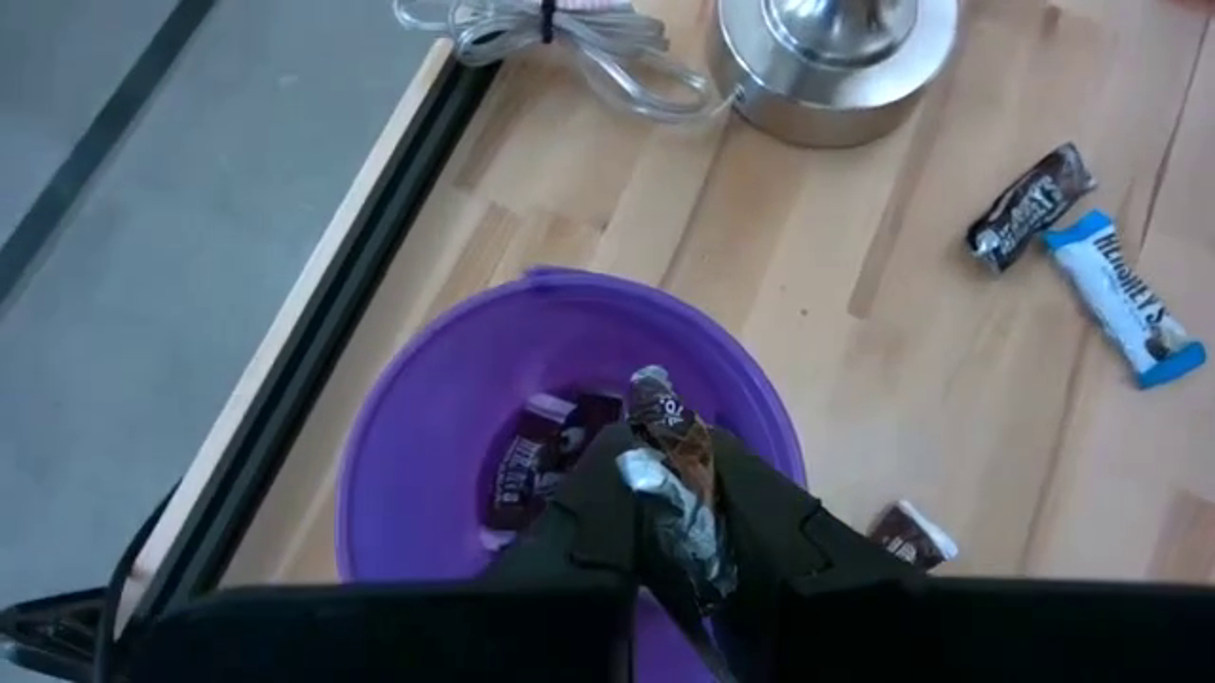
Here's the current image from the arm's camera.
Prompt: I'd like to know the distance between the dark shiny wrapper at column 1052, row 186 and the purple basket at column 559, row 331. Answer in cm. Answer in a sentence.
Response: Going straight from the dark shiny wrapper at column 1052, row 186 to the purple basket at column 559, row 331 covers 27.0 cm.

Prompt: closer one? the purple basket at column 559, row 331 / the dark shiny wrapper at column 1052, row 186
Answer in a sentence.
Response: Looking at the purple basket at column 559, row 331 and the dark shiny wrapper at column 1052, row 186, what sits nearer the lens is the purple basket.

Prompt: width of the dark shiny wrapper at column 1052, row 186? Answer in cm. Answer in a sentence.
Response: To grasp the dark shiny wrapper at column 1052, row 186, the gripper must open about 2.8 cm.

